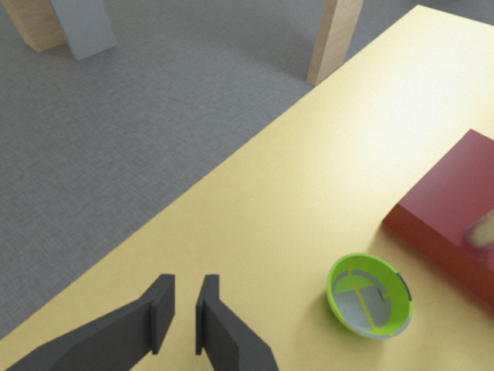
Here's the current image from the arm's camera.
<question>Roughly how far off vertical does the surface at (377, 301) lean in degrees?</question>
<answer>90°</answer>
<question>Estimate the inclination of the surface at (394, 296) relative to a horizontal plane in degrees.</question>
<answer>63°</answer>
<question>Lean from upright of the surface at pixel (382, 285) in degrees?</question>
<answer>33°</answer>
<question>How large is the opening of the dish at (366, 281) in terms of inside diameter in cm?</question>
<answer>4.7 cm</answer>
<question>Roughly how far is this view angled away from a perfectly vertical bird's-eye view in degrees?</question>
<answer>38°</answer>
